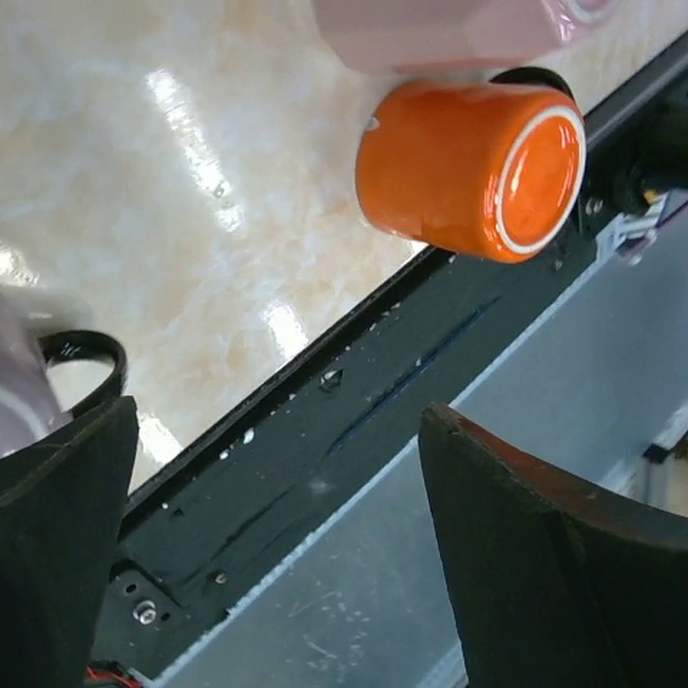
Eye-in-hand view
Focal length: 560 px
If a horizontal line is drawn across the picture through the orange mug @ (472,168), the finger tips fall below it.
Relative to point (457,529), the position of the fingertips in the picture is higher.
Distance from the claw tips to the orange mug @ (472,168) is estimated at 17cm.
